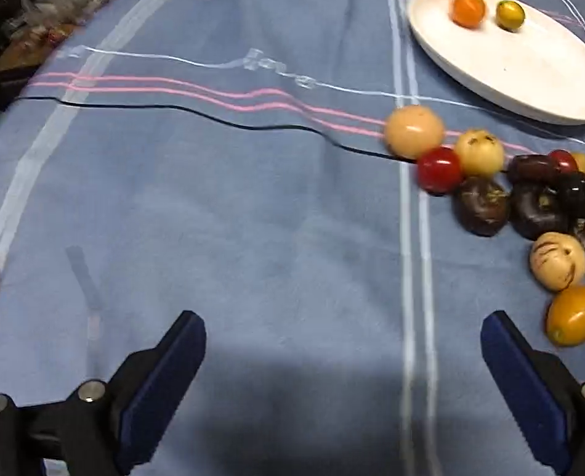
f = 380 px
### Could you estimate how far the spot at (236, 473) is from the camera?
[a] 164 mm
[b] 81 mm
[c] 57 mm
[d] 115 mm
a

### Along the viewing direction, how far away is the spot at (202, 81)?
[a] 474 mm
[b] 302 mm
b

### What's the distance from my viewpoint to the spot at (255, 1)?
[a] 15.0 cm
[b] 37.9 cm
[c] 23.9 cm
b

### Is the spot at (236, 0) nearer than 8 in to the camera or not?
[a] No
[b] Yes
a

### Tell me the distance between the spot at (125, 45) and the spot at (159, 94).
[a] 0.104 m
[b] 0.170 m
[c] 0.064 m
a

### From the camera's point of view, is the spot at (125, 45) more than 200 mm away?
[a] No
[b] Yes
b

